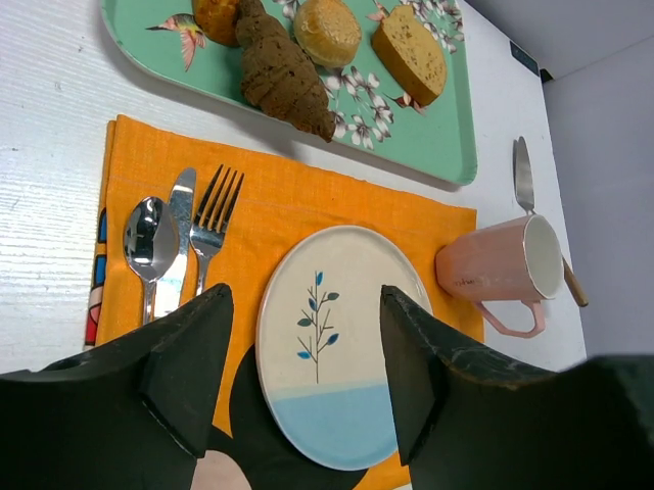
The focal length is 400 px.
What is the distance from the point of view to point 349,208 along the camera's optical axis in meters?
0.386

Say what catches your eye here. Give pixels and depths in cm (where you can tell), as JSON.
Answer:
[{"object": "orange-brown chunk", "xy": [217, 15]}, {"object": "green tray", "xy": [450, 153], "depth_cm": 52.0}, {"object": "spoon", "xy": [146, 238], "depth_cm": 25.7}]

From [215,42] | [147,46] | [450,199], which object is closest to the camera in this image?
[147,46]

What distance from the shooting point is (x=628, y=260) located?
0.692 metres

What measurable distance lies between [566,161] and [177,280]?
806 millimetres

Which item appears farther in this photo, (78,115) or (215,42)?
(215,42)

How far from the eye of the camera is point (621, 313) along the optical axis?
2.271 feet

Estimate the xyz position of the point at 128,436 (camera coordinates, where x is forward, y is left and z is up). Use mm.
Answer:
(69, 33, -33)

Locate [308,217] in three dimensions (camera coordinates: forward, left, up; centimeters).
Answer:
(35.4, 1.0, 2.7)

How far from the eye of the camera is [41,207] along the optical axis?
239 millimetres

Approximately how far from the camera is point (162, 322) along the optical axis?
10.4 centimetres

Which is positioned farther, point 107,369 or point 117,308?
point 117,308

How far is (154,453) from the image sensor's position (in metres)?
0.080

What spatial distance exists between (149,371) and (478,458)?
6.0 cm

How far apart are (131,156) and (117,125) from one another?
23mm

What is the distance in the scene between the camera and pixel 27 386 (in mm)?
46

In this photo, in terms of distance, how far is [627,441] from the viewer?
0.033 meters

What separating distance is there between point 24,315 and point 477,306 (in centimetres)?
40.8
